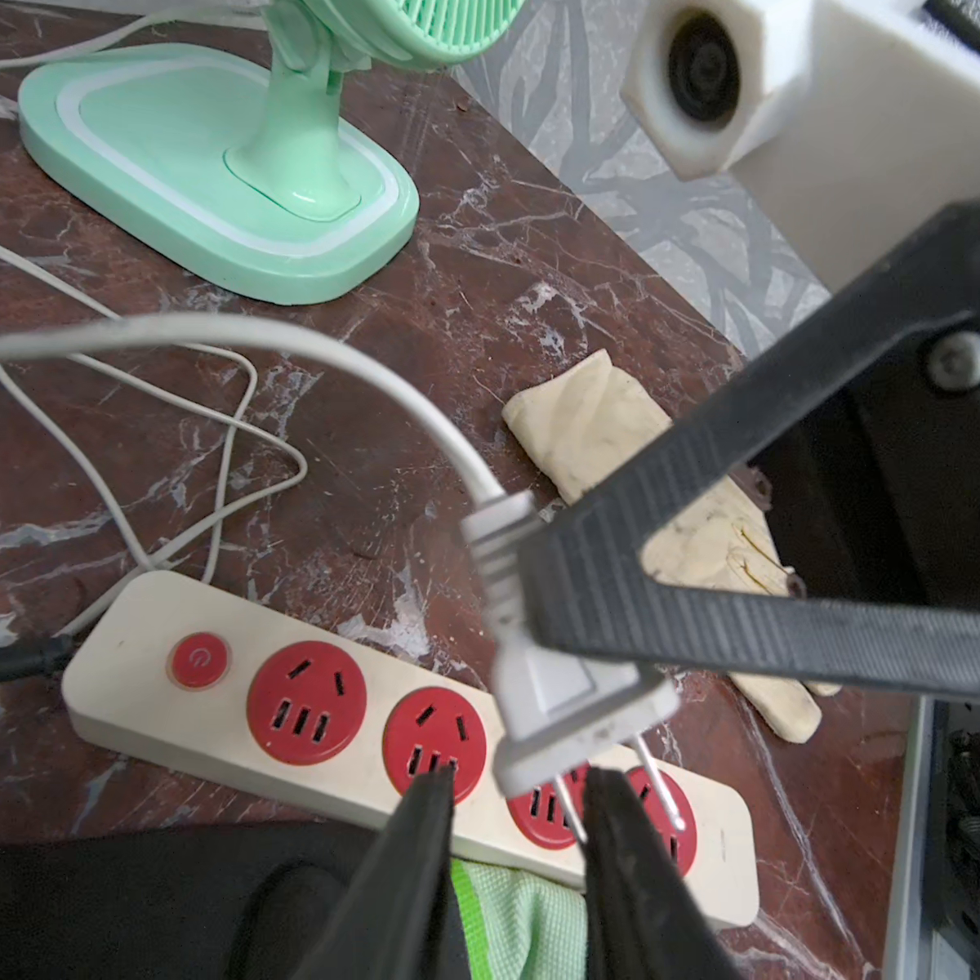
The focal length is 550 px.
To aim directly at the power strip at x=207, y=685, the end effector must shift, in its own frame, down.
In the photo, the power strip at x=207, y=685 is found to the left of the gripper.
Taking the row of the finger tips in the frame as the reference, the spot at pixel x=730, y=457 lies above it.
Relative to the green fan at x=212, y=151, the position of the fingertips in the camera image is lower.
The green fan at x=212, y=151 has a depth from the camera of 321 millimeters.
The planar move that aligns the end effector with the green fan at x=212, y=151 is 178 millimeters to the left and 107 millimeters up.
